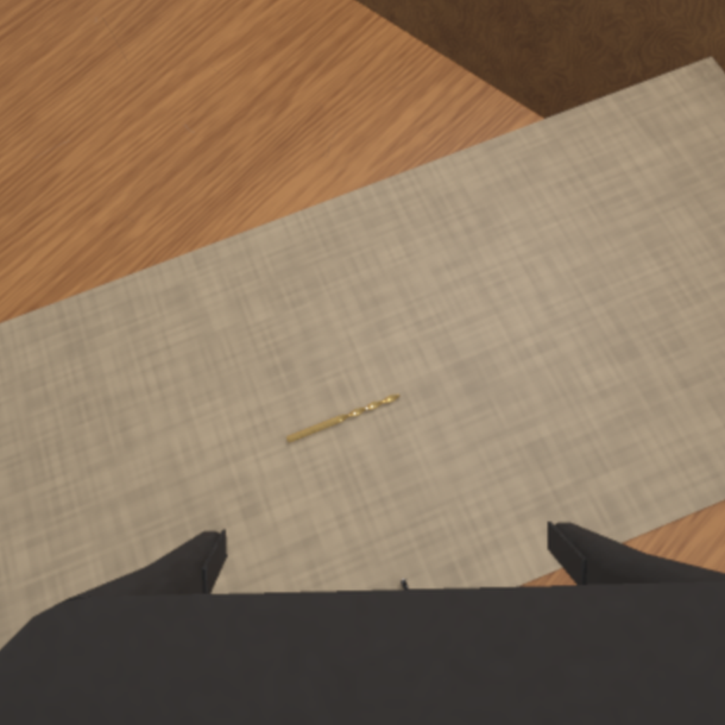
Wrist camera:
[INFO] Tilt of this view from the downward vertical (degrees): 22 deg
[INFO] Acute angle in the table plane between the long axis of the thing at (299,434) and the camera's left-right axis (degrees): 22 deg
